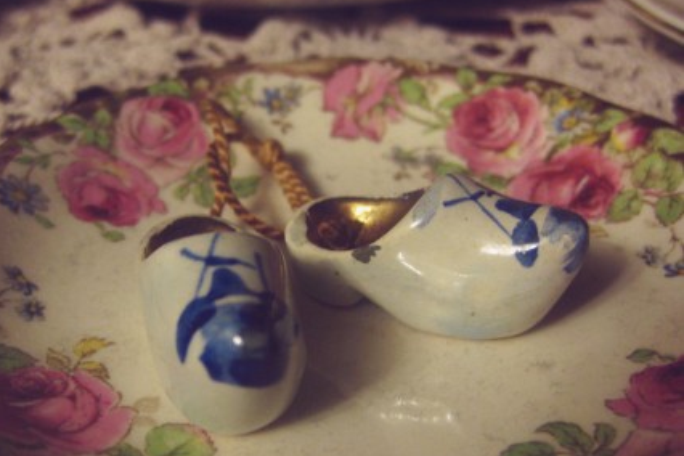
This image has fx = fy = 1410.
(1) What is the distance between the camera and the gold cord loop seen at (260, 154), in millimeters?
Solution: 207 millimeters
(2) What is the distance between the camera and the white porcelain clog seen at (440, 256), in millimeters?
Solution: 175 millimeters
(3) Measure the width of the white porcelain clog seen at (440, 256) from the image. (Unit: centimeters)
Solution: 2.0 centimeters
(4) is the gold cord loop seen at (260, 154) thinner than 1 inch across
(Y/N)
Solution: Y
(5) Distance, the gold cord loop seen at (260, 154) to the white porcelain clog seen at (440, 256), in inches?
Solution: 1.7 inches
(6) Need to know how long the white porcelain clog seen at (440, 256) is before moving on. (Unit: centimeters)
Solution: 3.7 centimeters
